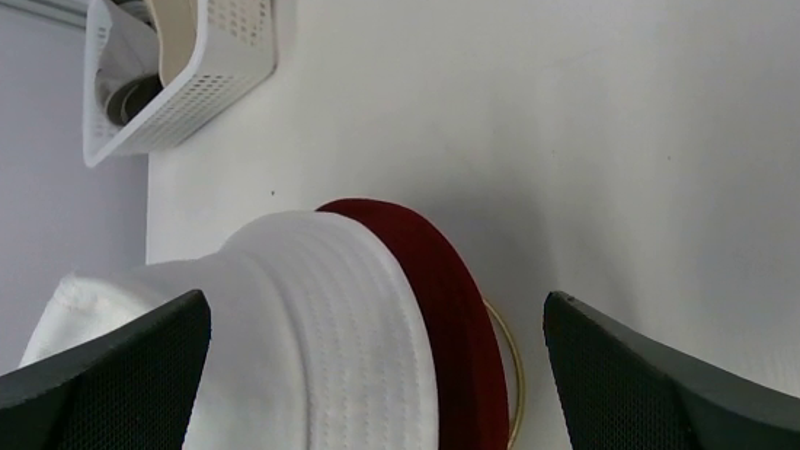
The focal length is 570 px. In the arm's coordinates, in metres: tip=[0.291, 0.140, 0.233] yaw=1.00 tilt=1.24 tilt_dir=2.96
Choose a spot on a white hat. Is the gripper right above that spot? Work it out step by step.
White hat: at (319, 376)
Where the gripper would land: (691, 315)
Offset right in the picture ≈ -0.076 m
Offset up in the picture ≈ -0.025 m
Picture right, in the arm's axes = (cos(yaw), sin(yaw)) = (cos(1.00), sin(1.00)) = (0.540, 0.841)
Picture up, in the arm's axes = (-sin(yaw), cos(yaw)) = (-0.841, 0.540)
Move = offset right × picture right + offset up × picture up = -0.076 × (0.540, 0.841) + (-0.025) × (-0.841, 0.540) = (-0.020, -0.077) m
Goal = tip + move = (0.291, 0.140) + (-0.020, -0.077) = (0.271, 0.063) m
Length of the move = √((-0.020)² + (-0.077)²) = 0.080 m
Lined up (within 0.02 m)? 0.080 ≥ 0.02, so no
